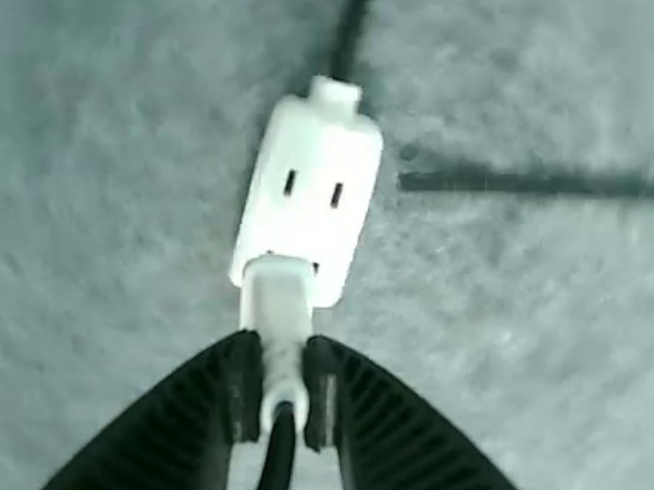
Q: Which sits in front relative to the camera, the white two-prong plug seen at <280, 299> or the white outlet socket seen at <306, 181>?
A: white two-prong plug
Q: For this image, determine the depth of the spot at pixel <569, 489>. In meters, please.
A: 0.226
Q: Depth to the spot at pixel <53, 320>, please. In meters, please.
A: 0.199
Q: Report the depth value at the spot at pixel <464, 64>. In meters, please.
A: 0.177
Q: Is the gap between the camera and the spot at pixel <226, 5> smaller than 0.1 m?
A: No
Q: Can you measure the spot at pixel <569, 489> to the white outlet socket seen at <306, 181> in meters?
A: 0.137
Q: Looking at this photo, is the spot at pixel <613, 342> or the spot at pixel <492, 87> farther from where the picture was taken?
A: spot at pixel <613, 342>
